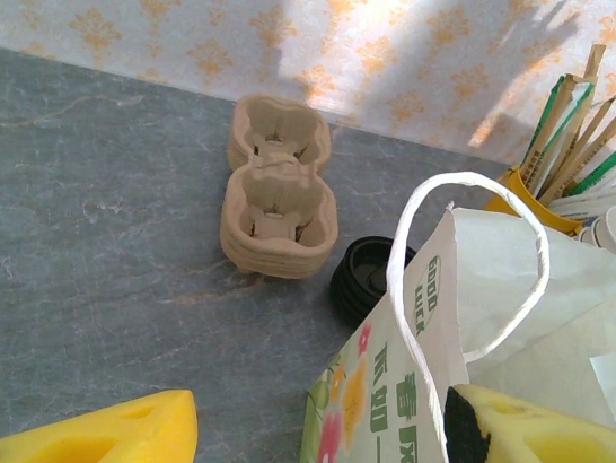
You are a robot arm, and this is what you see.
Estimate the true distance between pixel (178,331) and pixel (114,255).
9.9 cm
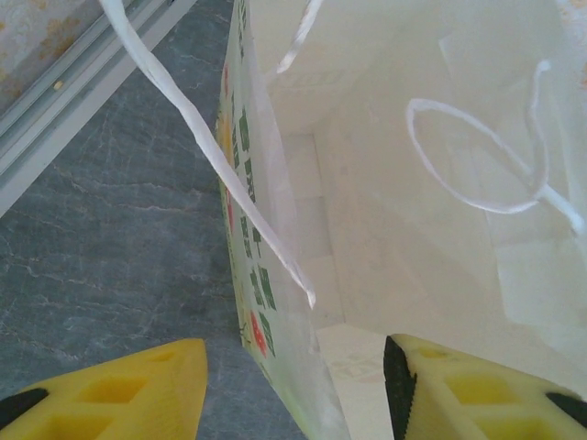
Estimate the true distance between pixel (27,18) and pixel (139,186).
17.5 cm
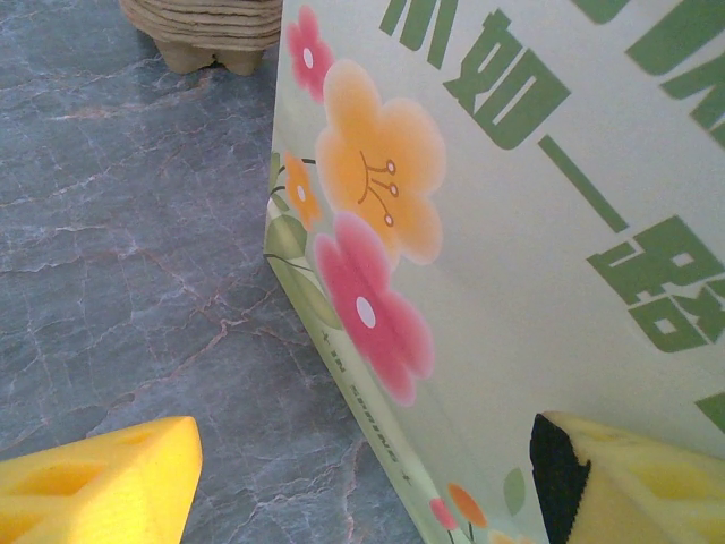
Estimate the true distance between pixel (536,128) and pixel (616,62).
1.6 cm
